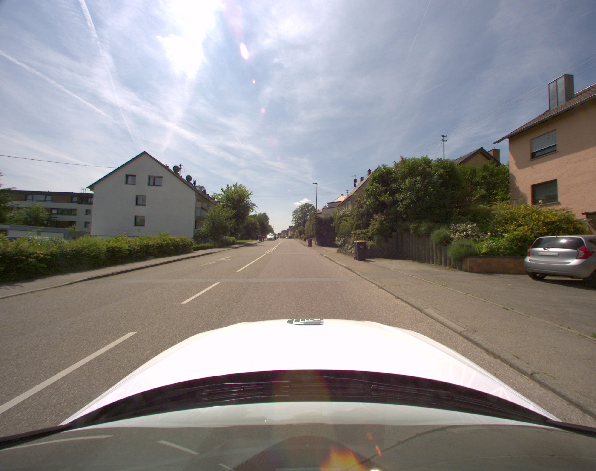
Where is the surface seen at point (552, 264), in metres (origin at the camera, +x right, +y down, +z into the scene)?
(7.51, 0.89, 6.69)

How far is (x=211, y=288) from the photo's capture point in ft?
21.3

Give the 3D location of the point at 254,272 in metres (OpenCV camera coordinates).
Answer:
(-2.02, 1.58, 9.39)

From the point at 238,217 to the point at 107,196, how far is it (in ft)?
53.3

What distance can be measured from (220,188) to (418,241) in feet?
101

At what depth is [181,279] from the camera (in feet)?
26.0

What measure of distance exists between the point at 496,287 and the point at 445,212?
8.30 metres

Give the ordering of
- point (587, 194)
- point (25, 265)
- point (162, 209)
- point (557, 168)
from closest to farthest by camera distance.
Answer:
1. point (25, 265)
2. point (587, 194)
3. point (557, 168)
4. point (162, 209)

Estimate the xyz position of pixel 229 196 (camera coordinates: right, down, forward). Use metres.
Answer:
(-11.38, -5.86, 34.70)

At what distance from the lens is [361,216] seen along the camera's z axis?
16.1m

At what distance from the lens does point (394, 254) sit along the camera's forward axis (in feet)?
42.7

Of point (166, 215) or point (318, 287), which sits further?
point (166, 215)

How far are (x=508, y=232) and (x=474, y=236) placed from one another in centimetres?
169

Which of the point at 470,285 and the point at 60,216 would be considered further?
the point at 60,216

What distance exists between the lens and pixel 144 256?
12.7m

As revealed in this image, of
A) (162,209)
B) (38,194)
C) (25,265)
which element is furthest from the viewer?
(38,194)

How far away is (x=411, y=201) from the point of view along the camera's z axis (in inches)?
481

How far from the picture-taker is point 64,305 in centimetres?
513

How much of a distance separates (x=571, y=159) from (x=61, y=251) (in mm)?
23816

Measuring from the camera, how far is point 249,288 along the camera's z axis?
6635mm

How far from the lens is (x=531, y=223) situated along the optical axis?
9.31 m

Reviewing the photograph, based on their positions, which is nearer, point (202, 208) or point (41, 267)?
point (41, 267)

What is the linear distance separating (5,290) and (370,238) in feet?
51.5
